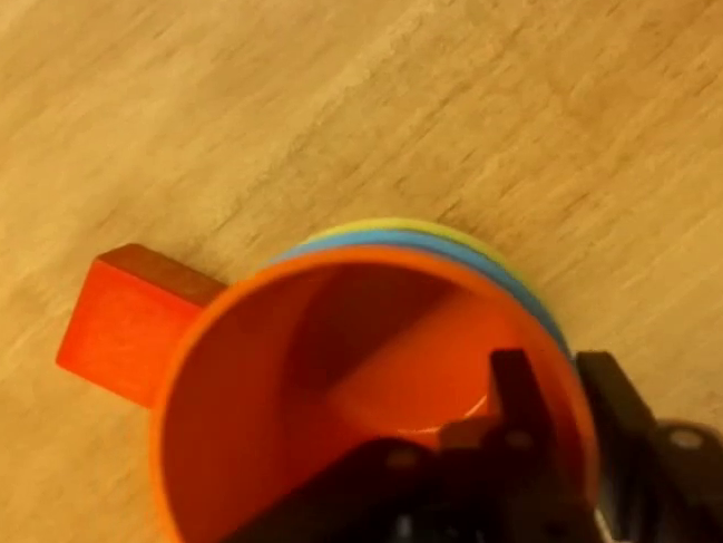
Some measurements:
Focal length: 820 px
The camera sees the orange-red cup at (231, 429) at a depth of 7 inches.
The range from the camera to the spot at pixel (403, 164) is 10 inches.
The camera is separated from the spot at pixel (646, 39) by 9 inches.
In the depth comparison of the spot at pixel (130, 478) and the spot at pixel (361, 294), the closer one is the spot at pixel (361, 294).
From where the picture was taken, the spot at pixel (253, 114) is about 10 inches away.
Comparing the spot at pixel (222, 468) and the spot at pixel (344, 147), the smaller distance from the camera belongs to the spot at pixel (222, 468).
